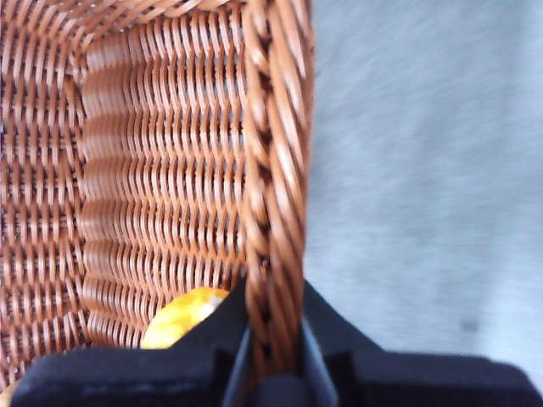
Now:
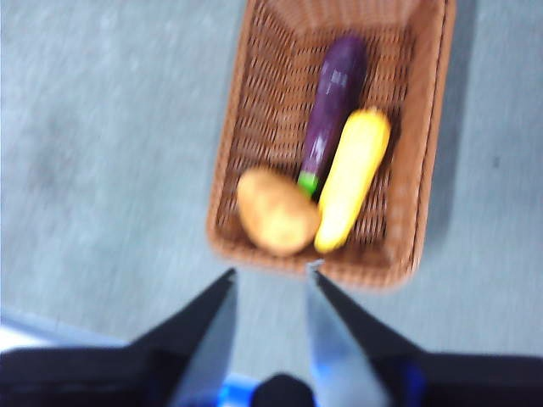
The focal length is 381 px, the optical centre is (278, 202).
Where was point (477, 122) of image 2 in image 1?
out of view
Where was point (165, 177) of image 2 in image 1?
hidden
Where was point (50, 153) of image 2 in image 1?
hidden
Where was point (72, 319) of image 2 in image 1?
hidden
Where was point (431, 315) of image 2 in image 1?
out of view
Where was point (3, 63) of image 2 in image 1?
out of view
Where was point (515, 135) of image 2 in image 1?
out of view
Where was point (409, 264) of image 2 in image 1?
out of view
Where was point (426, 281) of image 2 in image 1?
out of view
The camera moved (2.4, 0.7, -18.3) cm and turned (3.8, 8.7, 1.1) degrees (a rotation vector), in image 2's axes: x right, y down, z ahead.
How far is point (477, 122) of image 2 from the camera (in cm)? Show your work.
In image 1: out of view, so can't triangulate
Depth by eye ~ 35.6 cm
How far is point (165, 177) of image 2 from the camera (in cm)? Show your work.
In image 1: hidden, so can't triangulate
Depth by eye ~ 45.7 cm
